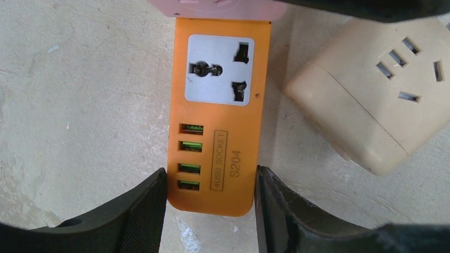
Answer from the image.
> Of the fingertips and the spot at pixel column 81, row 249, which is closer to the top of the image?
The fingertips
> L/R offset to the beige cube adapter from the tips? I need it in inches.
right by 2.7
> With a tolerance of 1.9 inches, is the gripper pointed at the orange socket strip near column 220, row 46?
No
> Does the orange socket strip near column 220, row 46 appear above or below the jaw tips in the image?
Above
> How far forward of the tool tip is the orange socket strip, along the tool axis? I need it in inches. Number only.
1.4
